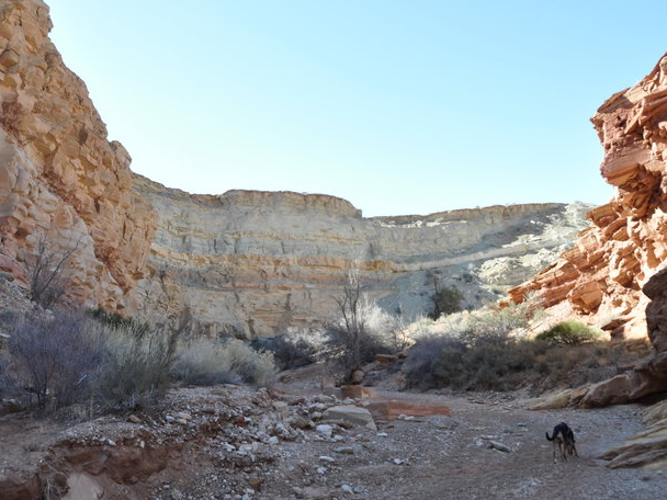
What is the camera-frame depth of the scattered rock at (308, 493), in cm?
467.2
